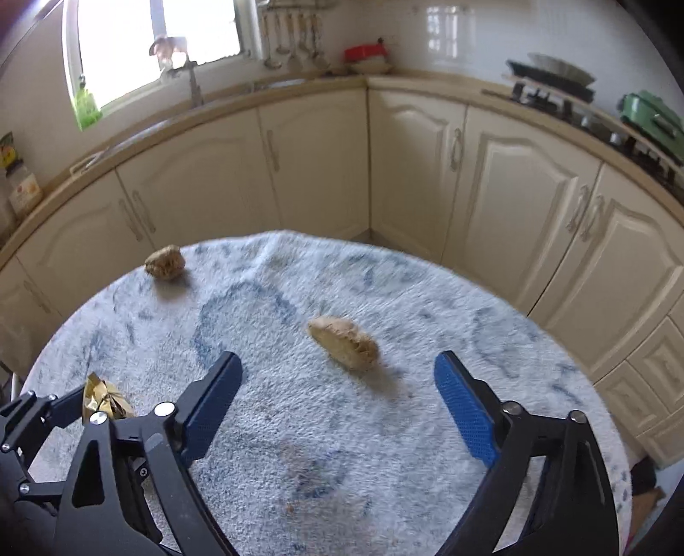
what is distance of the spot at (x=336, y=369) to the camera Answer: 135 mm.
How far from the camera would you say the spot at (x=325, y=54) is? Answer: About 1031 mm from the camera.
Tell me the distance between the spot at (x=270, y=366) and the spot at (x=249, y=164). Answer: They're about 747 mm apart.
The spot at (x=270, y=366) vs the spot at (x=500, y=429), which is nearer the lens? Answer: The spot at (x=500, y=429), I think.
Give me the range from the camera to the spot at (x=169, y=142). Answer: It's roughly 533 mm from the lens.
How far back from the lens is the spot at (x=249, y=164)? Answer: Roughly 724 mm.
